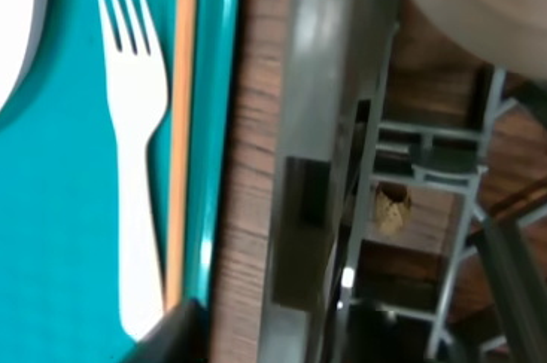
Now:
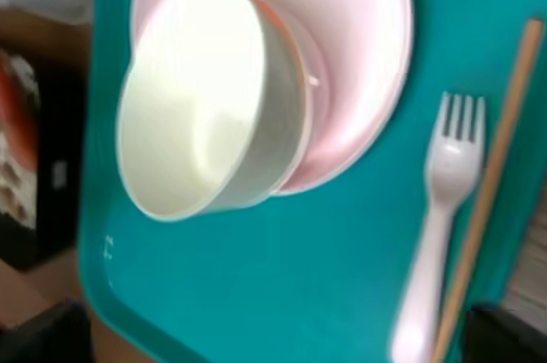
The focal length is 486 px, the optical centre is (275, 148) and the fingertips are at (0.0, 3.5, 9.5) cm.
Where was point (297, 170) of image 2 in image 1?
out of view
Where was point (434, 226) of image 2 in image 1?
[132, 168]
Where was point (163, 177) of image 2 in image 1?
out of view
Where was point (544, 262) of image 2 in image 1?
[258, 188]
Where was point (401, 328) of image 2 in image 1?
[126, 291]
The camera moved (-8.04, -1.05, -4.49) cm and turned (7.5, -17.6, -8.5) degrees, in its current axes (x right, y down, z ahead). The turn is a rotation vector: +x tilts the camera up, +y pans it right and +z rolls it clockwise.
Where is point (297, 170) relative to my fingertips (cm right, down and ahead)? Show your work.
Same point in image 1: out of view, so can't triangulate
Estimated depth: about 27.4 cm
Right of the camera = (x - centre x) * depth / focal length = (297 - 275) * 27.4 / 486 = 1.2 cm
Down from the camera = (y - centre y) * depth / focal length = (170 - 148) * 27.4 / 486 = 1.2 cm
From the fingertips = (right, down, depth) - fingertips = (1.2, 1.2, 27.4) - (0.0, 3.5, 9.5) = (1.2, -2.3, 17.9) cm
Between the fingers? no
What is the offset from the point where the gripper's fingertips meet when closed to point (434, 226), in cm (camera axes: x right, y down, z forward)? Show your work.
Same point in image 1: (132, 168)
Lens distortion: small
Corrected for the turn = (132, 168) rotated by (-7.5, 17.6, 8.5) degrees = (278, 221)
Shift in x = 278 - 434 = -156 px
Pixels from centre = 278 - 275 = 3 px
Depth = (focal length * move right - pixels from centre * move ahead) / shift = (486 * (-8.04) - 3 * (-4.49)) / (-156) = (-3907.44 - (-13.47)) / (-156) = -3893.97 / (-156) = 25.0 cm
Right of the camera = (x - centre x) * depth / focal length = (434 - 275) * 25.0 / 486 = 8.2 cm
Down from the camera = (y - centre y) * depth / focal length = (226 - 148) * 25.0 / 486 = 4.0 cm
From the fingertips = (right, down, depth) - fingertips = (8.2, 4.0, 25.0) - (0.0, 3.5, 9.5) = (8.2, 0.5, 15.5) cm
Between the fingers? no
